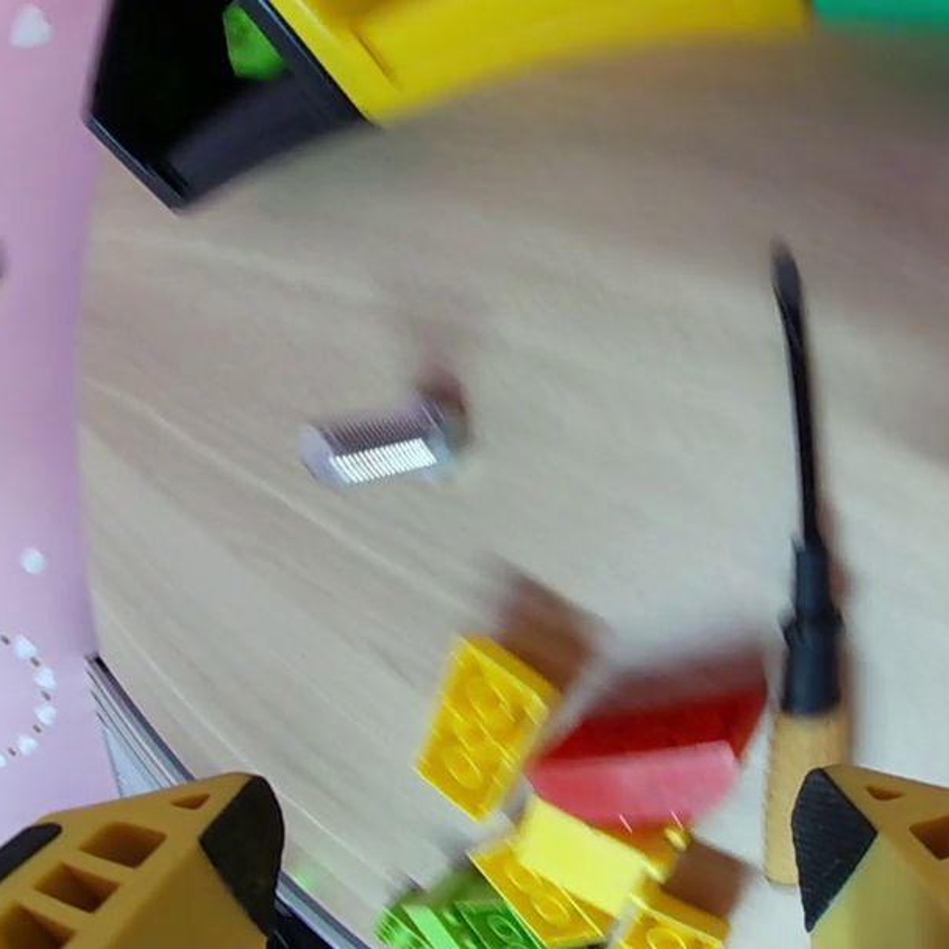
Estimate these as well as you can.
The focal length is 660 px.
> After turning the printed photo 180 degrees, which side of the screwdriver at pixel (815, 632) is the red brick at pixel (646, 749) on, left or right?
right
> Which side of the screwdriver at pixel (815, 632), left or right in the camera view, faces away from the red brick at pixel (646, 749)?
right
